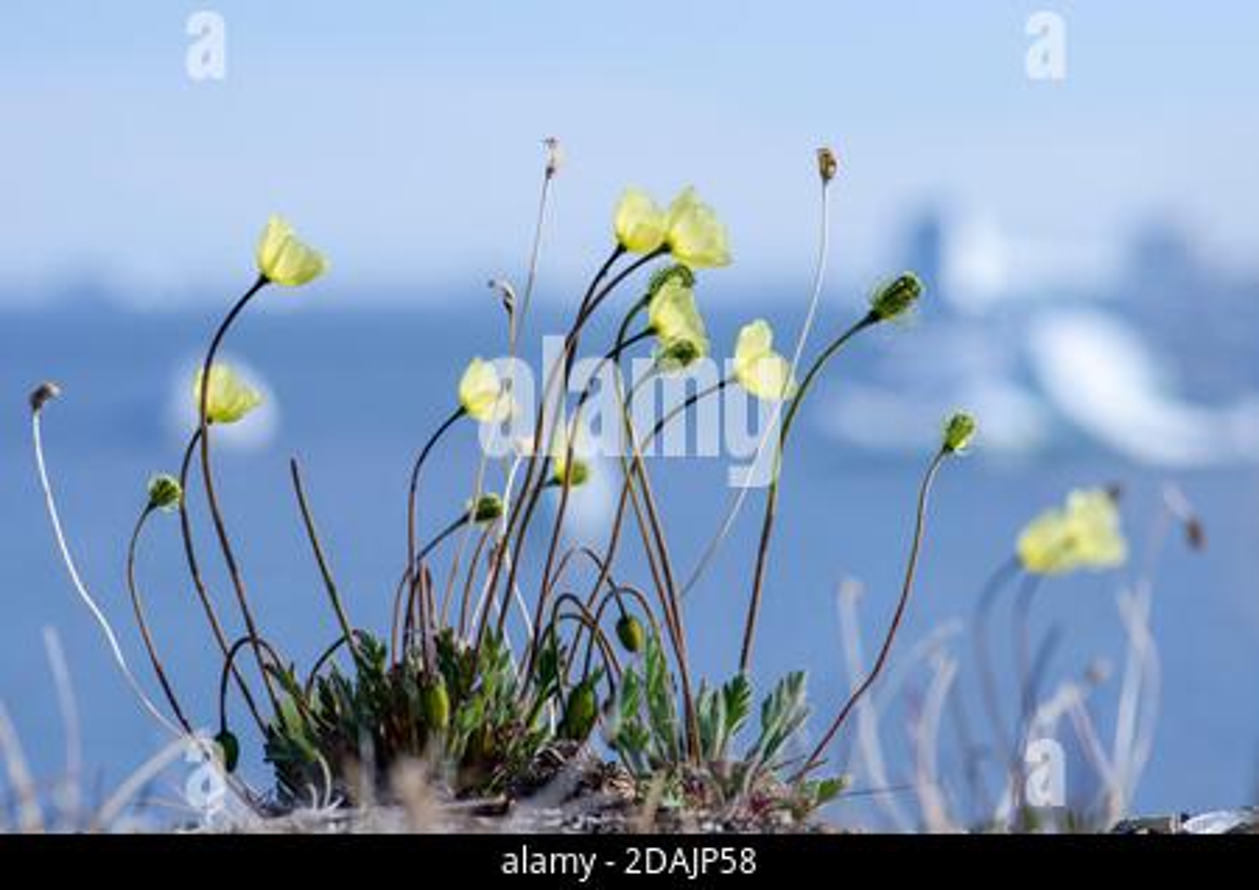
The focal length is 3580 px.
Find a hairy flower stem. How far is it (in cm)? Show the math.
Position in the image: (211, 482)
Edge pixels: (244, 292), (272, 706)
Apparent size = √((272 - 244)² + (706 - 292)²) = 415 px
Physical size ≈ 11.7 cm
Depth = focal length × physical size / apparent size = 3580 × 11.7 / 415 = 100.9 cm
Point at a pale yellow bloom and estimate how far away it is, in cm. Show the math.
Position in the image: (1075, 535)
Edge pixels: (1019, 555), (1117, 521)
Apparent size = √((1117 - 1019)² + (555 - 521)²) = 104 px
Physical size ≈ 2.6 cm
Depth = focal length × physical size / apparent size = 3580 × 2.6 / 104 = 89.5 cm
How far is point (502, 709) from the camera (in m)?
1.01
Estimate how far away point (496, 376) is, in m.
1.02
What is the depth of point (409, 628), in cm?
101.5
